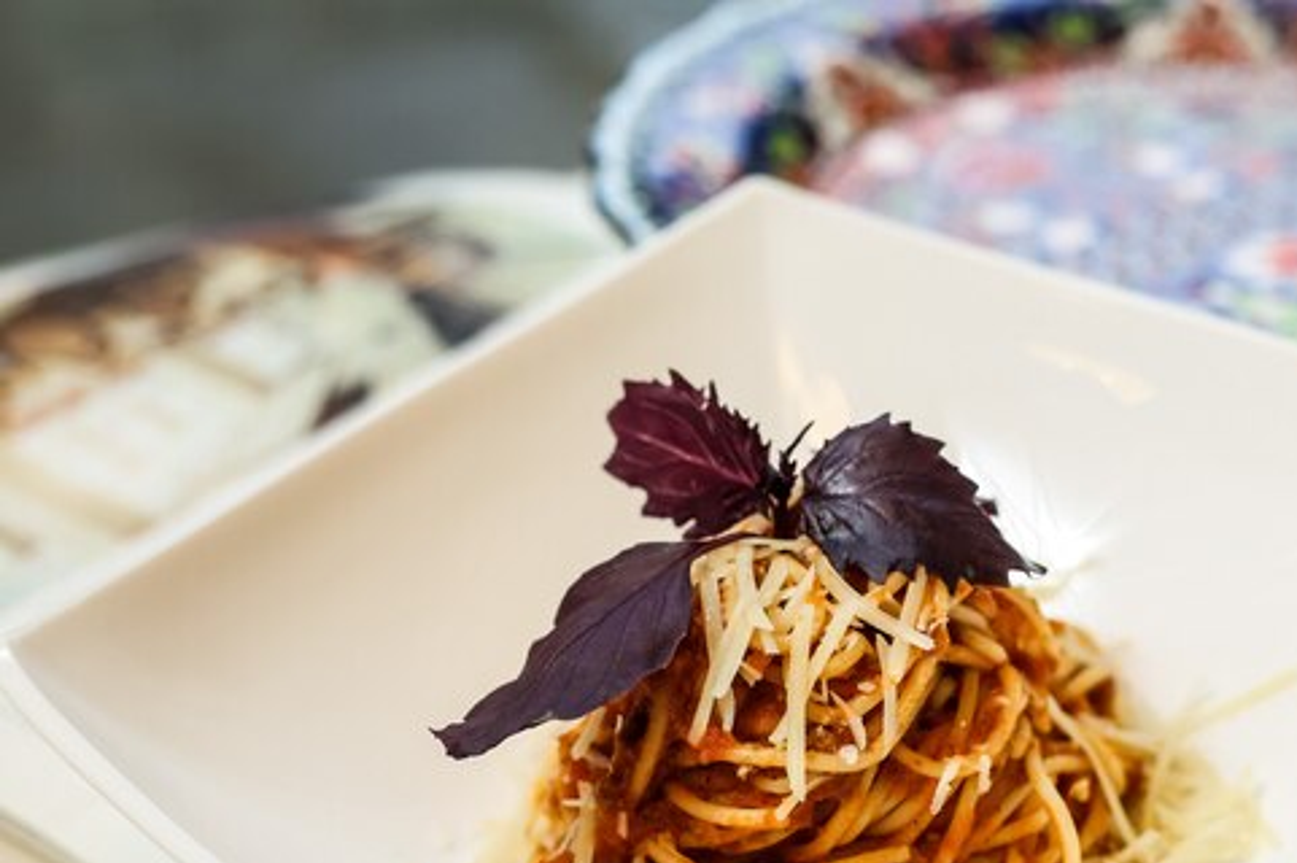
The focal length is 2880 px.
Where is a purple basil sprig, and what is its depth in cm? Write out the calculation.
Pixel: (715, 492)
Edge pixels: (435, 734), (942, 449)
Size in the image = sqrt((942 - 435)**2 + (734 - 449)**2) = 582 px
True size ~ 9.0 cm
Distance from the camera = focal length * true size / size in the image = 2880 * 9.0 / 582 = 44.5 cm
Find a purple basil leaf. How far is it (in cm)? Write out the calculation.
Pixel: (591, 645)
Edge pixels: (454, 756), (726, 540)
Size in the image = sqrt((726 - 454)**2 + (756 - 540)**2) = 347 px
True size ~ 5.3 cm
Distance from the camera = focal length * true size / size in the image = 2880 * 5.3 / 347 = 44.0 cm
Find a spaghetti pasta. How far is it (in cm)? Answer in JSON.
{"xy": [864, 840], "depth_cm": 46.0}
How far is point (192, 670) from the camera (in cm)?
47.8
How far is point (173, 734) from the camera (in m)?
0.467
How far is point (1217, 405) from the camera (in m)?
0.525
